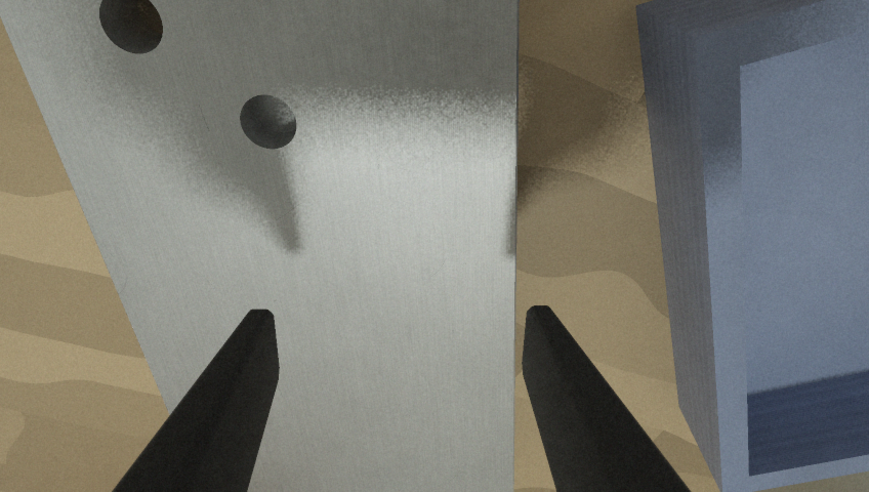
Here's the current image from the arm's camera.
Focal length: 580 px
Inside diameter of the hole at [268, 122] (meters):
0.013
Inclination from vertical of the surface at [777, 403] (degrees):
0
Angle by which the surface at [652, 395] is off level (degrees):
0
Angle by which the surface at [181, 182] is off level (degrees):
0
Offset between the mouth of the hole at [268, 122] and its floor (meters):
0.011
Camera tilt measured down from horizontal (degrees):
59
